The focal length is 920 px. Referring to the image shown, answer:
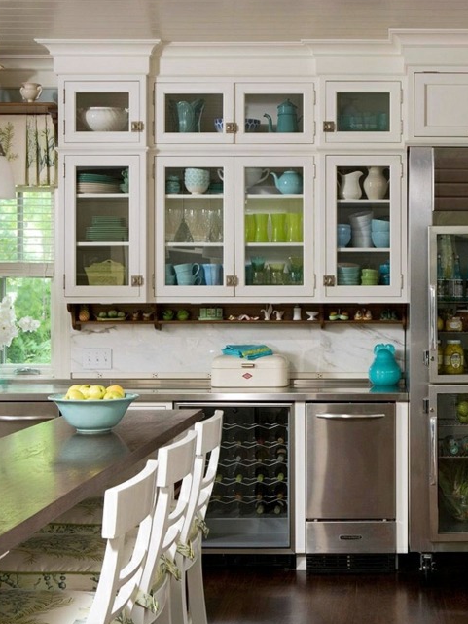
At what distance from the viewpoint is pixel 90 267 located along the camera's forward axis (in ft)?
16.0

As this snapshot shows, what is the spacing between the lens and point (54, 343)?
523cm

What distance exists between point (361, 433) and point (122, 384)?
135 centimetres

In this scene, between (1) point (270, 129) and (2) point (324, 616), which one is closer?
(2) point (324, 616)

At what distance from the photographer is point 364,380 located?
16.9 feet

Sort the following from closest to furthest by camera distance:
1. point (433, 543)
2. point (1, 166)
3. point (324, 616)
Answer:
1. point (1, 166)
2. point (324, 616)
3. point (433, 543)

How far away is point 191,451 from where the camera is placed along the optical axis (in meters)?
2.42

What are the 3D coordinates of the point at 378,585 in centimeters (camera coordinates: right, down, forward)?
(69, 130, 439)

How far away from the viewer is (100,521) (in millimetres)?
2887

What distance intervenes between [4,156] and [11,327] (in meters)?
1.87

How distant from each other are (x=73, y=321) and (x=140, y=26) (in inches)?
63.9

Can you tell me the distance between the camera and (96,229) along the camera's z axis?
4.87 meters

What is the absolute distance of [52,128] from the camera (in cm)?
508

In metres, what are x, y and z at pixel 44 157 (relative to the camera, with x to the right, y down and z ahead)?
(-1.05, -0.86, 5.10)

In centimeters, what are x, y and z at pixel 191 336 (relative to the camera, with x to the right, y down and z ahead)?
(-24, 14, 521)

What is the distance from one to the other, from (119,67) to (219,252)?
3.63ft

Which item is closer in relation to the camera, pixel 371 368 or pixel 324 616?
pixel 324 616

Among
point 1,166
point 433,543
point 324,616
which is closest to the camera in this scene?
point 1,166

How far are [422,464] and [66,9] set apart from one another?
2798 mm

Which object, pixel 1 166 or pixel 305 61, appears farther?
pixel 305 61

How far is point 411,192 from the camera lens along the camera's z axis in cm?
473

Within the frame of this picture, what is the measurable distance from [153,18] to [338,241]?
4.83 feet

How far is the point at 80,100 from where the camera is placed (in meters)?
4.87
